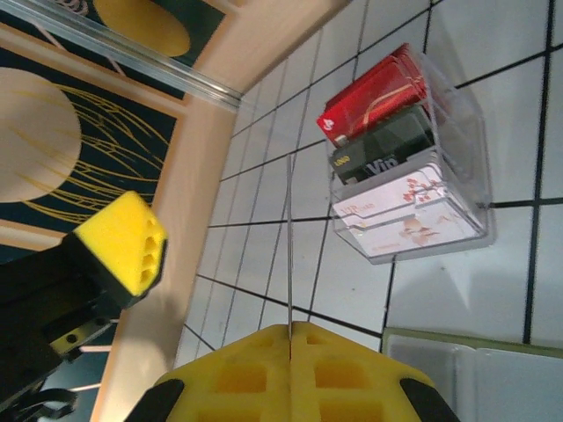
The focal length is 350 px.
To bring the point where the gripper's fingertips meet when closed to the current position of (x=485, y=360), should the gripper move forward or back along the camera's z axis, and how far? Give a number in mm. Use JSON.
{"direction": "forward", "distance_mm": 103}

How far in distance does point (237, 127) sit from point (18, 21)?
1.479ft

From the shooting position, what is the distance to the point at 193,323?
0.651 m

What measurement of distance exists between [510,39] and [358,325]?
24.4 centimetres

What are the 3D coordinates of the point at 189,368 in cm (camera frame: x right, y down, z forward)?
(-1.8, 3.0, 6.7)

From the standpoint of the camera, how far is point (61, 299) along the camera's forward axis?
20.1 cm

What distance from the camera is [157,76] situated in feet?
2.508

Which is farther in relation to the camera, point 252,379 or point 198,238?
point 198,238

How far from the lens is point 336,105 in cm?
27.0

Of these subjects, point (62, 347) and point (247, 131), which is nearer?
point (62, 347)

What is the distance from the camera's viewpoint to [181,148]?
79.4 centimetres

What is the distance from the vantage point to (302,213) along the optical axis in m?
0.421

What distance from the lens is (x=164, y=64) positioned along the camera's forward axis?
759 mm

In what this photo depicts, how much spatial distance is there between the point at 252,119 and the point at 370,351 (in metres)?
0.637

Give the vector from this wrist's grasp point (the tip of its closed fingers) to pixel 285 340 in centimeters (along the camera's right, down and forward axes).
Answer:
(-0.1, -0.6, -1.5)

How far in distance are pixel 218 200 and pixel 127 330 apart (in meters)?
0.330

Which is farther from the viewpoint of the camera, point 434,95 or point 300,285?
point 300,285

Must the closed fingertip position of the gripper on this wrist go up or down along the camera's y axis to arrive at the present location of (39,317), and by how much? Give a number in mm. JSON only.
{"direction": "down", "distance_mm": 22}

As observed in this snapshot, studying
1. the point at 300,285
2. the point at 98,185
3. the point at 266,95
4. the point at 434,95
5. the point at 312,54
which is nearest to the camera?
the point at 434,95

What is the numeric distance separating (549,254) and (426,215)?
0.068m

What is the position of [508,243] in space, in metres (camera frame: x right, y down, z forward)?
(0.137, 0.018, 0.208)

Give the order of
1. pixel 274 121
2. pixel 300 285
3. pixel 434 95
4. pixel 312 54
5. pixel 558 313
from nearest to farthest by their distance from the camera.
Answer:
pixel 558 313 < pixel 434 95 < pixel 300 285 < pixel 312 54 < pixel 274 121

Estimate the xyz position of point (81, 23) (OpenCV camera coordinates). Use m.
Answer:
(-0.397, -0.380, 0.683)

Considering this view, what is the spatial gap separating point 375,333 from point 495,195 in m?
0.136

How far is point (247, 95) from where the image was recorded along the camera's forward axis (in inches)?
29.23

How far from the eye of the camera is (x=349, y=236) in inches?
13.03

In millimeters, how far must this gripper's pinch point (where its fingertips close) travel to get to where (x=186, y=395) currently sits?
39
